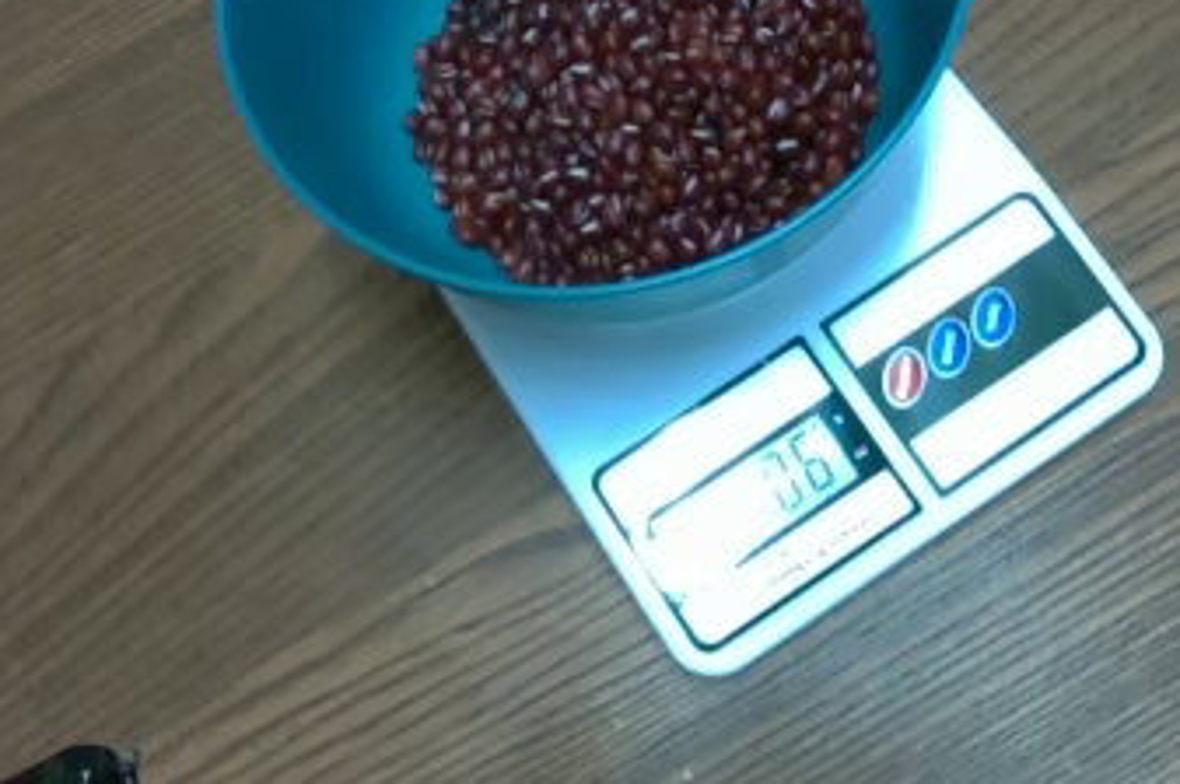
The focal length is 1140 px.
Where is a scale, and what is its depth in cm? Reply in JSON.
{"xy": [775, 428], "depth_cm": 29.9}
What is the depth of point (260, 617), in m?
0.32
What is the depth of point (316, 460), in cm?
33.1
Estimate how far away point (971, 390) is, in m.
0.30
